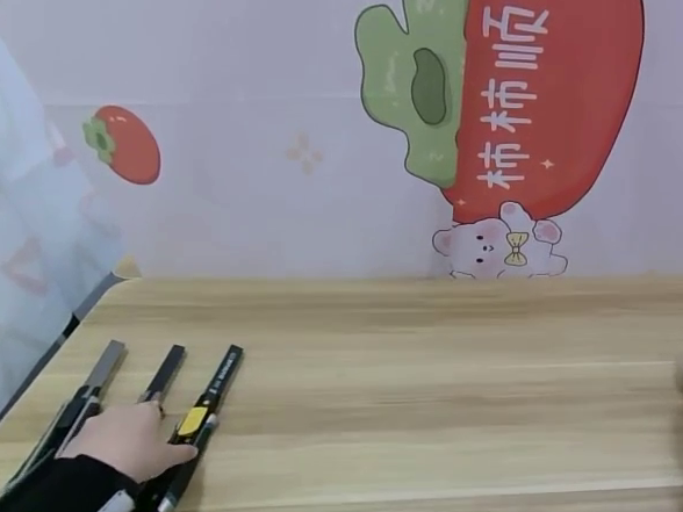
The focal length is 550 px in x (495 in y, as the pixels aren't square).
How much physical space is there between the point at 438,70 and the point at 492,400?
1.227 feet

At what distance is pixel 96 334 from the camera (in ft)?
2.273

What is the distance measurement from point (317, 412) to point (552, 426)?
23.4 centimetres

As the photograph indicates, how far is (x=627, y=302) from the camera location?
2.038 feet

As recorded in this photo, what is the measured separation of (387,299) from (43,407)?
0.360 metres

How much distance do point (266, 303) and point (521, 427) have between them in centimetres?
36.2

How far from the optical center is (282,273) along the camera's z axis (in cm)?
74.9

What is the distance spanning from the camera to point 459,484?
0.444 m

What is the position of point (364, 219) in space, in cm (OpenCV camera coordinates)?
(2.8, -4.8, 68.6)

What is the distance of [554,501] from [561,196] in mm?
394

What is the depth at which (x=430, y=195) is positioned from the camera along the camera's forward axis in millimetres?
652

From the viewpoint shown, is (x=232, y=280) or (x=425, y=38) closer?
(x=425, y=38)

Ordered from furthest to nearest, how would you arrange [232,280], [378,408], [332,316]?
[232,280] > [332,316] > [378,408]

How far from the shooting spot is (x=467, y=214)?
67.5 centimetres

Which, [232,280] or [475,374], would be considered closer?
[475,374]

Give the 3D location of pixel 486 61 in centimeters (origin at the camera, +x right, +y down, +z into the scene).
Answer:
(14.8, -22.4, 57.6)

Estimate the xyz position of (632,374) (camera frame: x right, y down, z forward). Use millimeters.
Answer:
(306, 140, 525)

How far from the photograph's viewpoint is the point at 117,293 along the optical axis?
765 millimetres

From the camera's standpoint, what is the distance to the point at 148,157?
682 millimetres

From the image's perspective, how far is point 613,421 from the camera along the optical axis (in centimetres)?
47.8

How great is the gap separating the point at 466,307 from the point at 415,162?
20.3 cm

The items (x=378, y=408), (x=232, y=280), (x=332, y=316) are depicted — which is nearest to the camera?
(x=378, y=408)
